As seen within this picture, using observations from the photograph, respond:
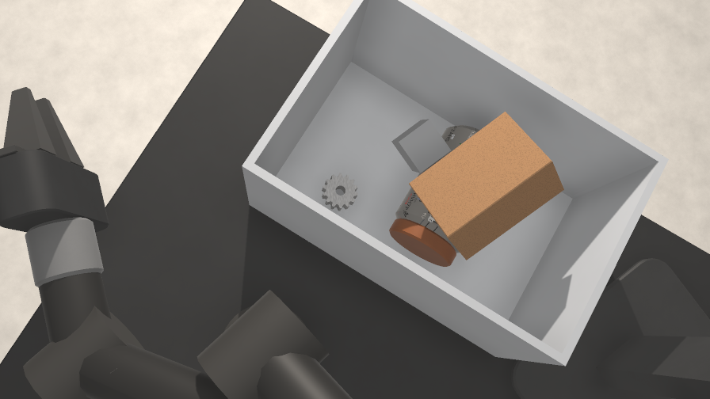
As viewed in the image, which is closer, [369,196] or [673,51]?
[369,196]

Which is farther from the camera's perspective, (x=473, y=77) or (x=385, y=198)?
(x=385, y=198)

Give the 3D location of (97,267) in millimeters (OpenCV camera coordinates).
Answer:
(-219, 58, 567)

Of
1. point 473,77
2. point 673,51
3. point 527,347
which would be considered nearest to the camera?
point 527,347

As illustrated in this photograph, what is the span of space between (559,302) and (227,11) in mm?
1296

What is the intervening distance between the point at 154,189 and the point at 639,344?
515mm

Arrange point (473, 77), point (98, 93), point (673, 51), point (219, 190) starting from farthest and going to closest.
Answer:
point (673, 51), point (98, 93), point (219, 190), point (473, 77)

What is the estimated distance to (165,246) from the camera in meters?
0.672

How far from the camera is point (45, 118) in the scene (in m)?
0.610

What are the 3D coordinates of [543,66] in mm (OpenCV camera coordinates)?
(488, -344, 1727)

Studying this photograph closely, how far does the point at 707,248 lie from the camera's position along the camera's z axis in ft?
5.533

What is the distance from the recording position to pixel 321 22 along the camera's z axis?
167.6 cm

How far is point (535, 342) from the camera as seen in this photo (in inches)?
20.70

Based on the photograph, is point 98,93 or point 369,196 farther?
point 98,93

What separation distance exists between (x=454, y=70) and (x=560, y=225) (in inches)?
8.61

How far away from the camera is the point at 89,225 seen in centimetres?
57.6

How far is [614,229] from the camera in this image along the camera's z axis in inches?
22.56

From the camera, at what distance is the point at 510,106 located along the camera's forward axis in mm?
624

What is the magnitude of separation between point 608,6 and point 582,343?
1.351 meters

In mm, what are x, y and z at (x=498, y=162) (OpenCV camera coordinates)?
(121, -31, 560)

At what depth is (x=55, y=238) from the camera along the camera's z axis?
550 millimetres

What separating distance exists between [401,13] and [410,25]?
0.016 metres

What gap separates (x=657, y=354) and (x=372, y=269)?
0.276 meters
